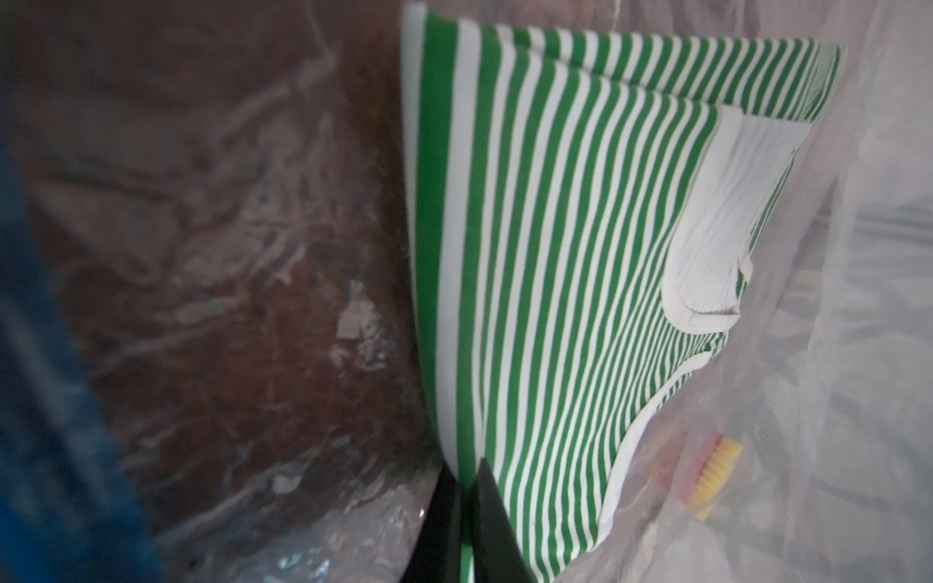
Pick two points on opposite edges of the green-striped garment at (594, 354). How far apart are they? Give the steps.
True size ≈ 20.7 cm
Edge pixels: (576, 556), (623, 34)
Apparent size = √((623 - 576)² + (556 - 34)²) = 524 px
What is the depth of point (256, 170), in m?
0.048
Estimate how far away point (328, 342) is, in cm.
6.4
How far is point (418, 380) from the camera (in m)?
0.081
